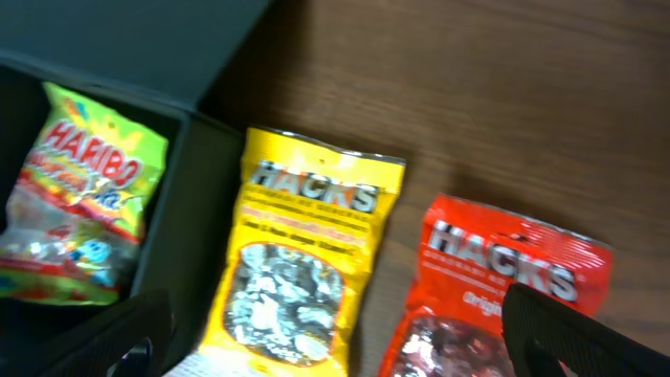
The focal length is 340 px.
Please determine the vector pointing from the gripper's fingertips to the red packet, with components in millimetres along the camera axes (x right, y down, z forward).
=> (99, 3, 116)
